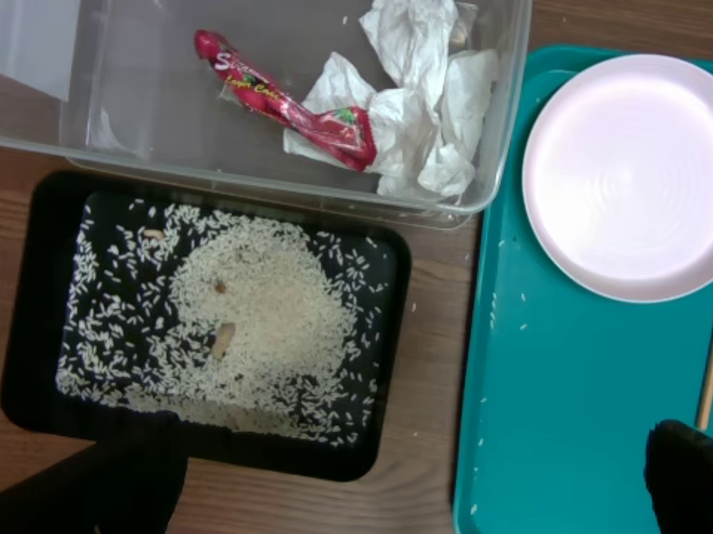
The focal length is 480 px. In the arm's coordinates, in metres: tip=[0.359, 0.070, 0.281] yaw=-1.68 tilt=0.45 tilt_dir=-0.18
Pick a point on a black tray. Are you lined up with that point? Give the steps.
Black tray: at (42, 410)
Where the gripper would land: (404, 309)
Error right in the image ≈ -0.280 m
Error up in the image ≈ -0.081 m
Image right, in the arm's axes = (cos(yaw), sin(yaw)) = (cos(-1.68), sin(-1.68)) = (-0.109, -0.994)
Image up, in the arm's axes = (-sin(yaw), cos(yaw)) = (0.994, -0.109)
Move = error right * image right + error up * image up = -0.280 * (-0.109, -0.994) + (-0.081) * (0.994, -0.109) = (-0.050, 0.287) m
Goal = tip + move = (0.359, 0.070) + (-0.050, 0.287) = (0.309, 0.357) m
Distance to move = sqrt((-0.050)^2 + 0.287^2) = 0.291 m
Lined up (within 0.02 m)? 0.291 >= 0.02, so no
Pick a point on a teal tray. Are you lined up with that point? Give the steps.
Teal tray: at (577, 378)
Where the gripper would land: (404, 309)
Error right in the image ≈ 0.139 m
Error up in the image ≈ -0.054 m
Image right, in the arm's axes = (cos(yaw), sin(yaw)) = (cos(-1.68), sin(-1.68)) = (-0.109, -0.994)
Image up, in the arm's axes = (-sin(yaw), cos(yaw)) = (0.994, -0.109)
Move = error right * image right + error up * image up = 0.139 * (-0.109, -0.994) + (-0.054) * (0.994, -0.109) = (-0.069, -0.132) m
Goal = tip + move = (0.359, 0.070) + (-0.069, -0.132) = (0.290, -0.062) m
Distance to move = sqrt((-0.069)^2 + (-0.132)^2) = 0.149 m
Lined up (within 0.02 m)? 0.149 >= 0.02, so no
